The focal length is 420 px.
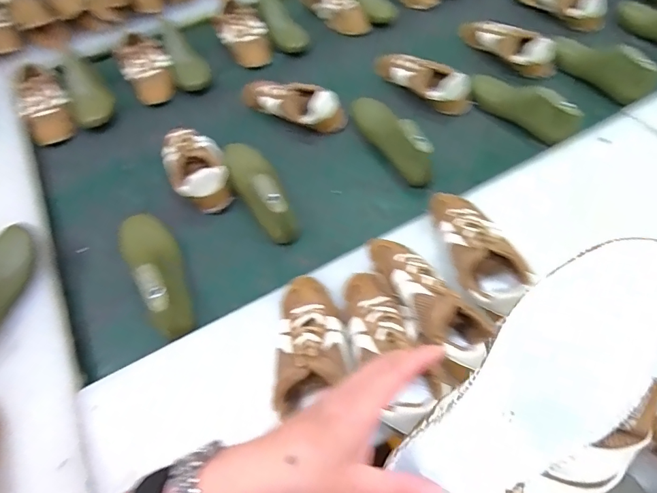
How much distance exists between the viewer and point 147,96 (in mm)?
943

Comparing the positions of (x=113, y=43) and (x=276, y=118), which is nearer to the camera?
(x=276, y=118)

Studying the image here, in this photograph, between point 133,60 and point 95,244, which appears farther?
point 133,60

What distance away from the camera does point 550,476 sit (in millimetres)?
242

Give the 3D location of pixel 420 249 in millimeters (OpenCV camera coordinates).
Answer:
(146, 5, 667)

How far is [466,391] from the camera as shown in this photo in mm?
274

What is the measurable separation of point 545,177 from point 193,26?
0.922m

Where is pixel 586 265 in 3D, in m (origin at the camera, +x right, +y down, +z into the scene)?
(0.163, 0.012, 0.264)

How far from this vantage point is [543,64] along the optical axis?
2.963ft

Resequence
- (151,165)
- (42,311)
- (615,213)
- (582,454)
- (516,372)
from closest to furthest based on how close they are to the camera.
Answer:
(582,454), (516,372), (42,311), (615,213), (151,165)

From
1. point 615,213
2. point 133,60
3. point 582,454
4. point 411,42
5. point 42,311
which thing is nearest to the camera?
point 582,454

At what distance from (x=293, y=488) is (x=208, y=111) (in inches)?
35.15

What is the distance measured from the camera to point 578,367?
0.805 ft

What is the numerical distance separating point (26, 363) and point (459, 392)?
60.1 centimetres

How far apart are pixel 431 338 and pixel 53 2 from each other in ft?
3.853

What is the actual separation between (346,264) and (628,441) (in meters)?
0.435

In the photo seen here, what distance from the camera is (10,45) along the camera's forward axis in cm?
99.8

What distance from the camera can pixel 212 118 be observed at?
3.101 ft

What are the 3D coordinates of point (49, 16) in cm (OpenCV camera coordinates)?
(-68.4, -56.3, 102.4)

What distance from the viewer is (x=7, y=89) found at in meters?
0.931

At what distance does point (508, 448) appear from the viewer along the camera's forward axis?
254 millimetres

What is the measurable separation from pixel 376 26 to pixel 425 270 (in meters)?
0.822
